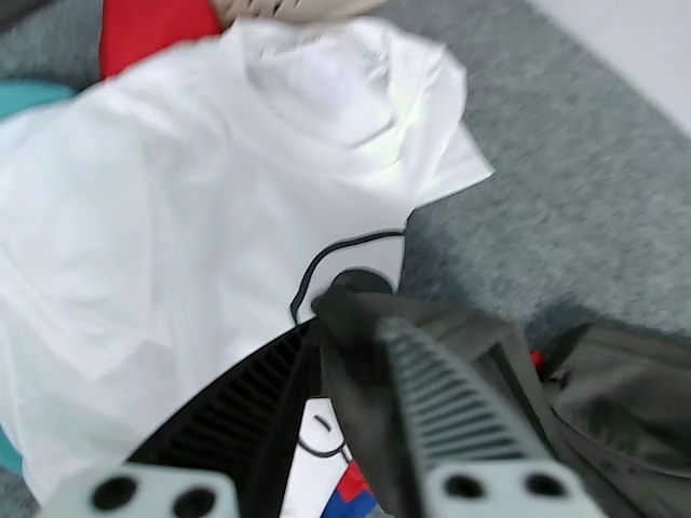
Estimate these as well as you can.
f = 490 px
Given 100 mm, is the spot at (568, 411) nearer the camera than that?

no

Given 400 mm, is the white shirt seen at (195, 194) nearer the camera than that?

yes

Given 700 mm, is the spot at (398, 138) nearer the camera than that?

yes

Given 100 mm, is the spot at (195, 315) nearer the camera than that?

no

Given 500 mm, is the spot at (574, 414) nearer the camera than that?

yes

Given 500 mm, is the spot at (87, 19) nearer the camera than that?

yes

